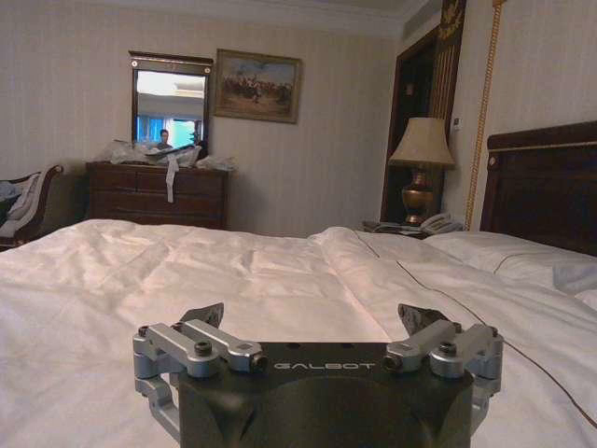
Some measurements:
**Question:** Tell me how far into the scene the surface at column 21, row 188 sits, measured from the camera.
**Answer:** about 3.19 m

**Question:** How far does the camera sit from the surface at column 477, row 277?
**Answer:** about 0.94 m

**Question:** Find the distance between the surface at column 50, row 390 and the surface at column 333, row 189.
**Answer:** about 3.46 m

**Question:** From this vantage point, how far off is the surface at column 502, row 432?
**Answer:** about 0.42 m

